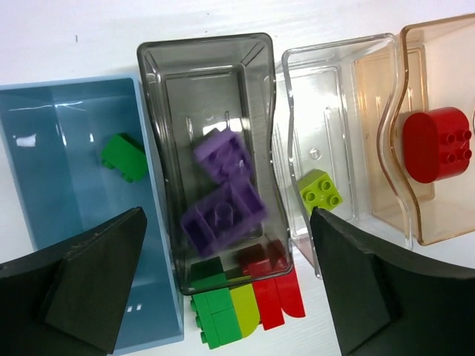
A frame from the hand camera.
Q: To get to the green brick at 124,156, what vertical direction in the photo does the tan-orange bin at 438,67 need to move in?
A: Down.
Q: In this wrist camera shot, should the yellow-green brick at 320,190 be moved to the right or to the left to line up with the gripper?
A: Left.
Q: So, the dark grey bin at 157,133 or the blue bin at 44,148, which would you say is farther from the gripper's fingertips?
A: The blue bin.
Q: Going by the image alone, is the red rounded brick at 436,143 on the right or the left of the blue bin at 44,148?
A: Right.
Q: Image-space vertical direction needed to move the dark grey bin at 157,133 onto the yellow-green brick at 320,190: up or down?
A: Down.
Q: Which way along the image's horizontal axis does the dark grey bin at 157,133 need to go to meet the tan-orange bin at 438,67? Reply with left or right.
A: Right.
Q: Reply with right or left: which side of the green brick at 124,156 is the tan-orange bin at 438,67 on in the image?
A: Right.
